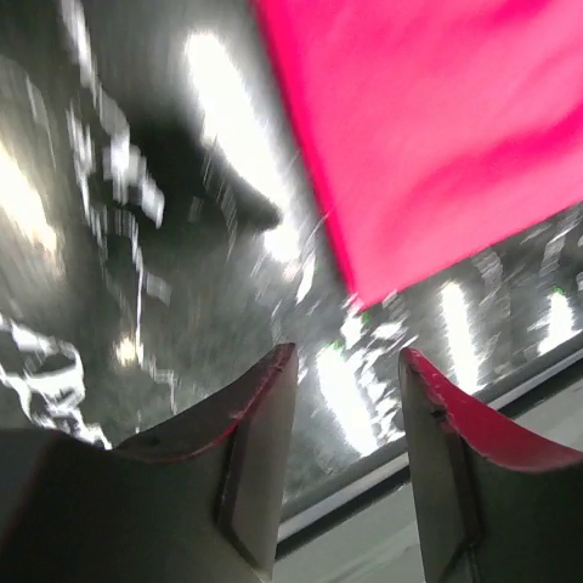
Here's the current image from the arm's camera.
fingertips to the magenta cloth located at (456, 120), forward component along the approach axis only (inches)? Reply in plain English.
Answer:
Measured along the approach axis, the fingertips are short of the magenta cloth located at (456, 120) by 3.5 inches.
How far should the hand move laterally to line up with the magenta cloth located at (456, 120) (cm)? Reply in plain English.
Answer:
The lateral offset of the magenta cloth located at (456, 120) from the gripper fingertips is 4.1 centimetres right.
